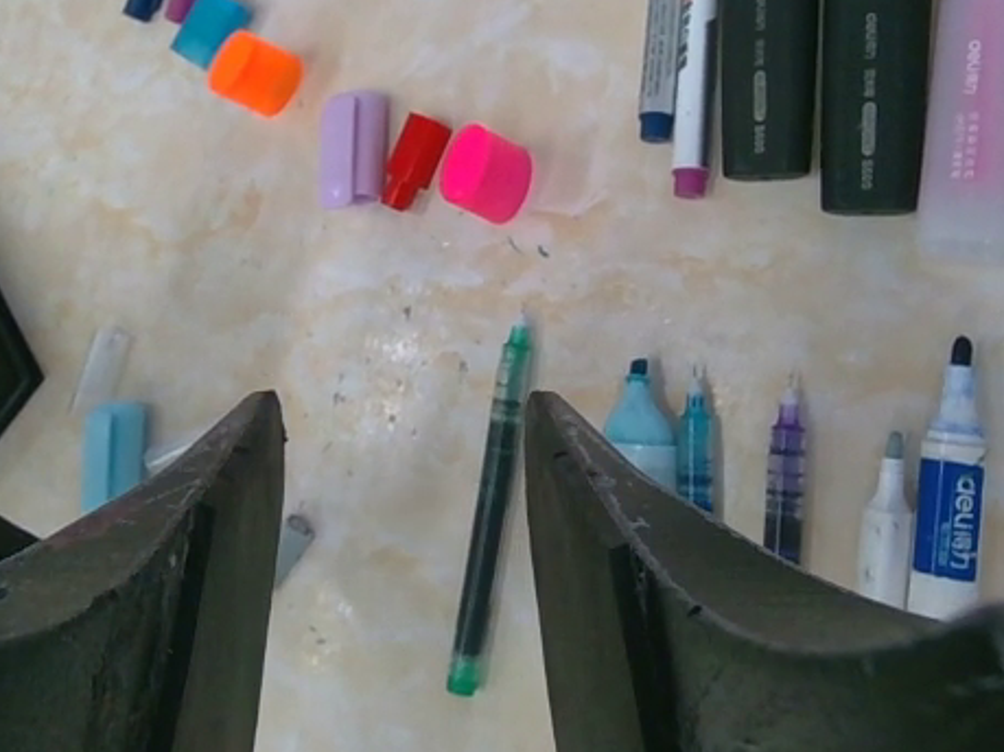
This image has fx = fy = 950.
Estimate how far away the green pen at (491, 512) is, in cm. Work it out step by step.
Physical size ≈ 12.1 cm
Edges: (462, 696), (524, 314)
Apparent size = √((524 - 462)² + (696 - 314)²) = 387 px
Depth = focal length · physical size / apparent size = 950 · 12.1 / 387 = 29.7 cm
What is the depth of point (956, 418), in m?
0.233
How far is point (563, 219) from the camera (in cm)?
30.6
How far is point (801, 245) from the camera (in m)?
0.267
